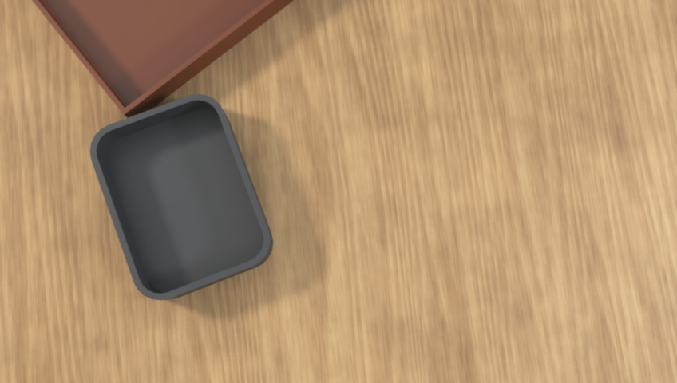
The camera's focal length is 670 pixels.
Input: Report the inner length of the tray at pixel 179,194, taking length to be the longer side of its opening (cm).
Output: 14.3 cm.
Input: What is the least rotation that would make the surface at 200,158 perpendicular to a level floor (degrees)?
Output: 90°.
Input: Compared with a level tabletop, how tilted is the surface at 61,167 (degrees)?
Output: 0°.
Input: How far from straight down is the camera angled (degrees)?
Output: 8°.
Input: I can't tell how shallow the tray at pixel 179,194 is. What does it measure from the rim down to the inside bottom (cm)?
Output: 2.8 cm.
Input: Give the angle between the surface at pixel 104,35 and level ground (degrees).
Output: 0°.
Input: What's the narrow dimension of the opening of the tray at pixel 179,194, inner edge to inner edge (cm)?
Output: 10.6 cm.
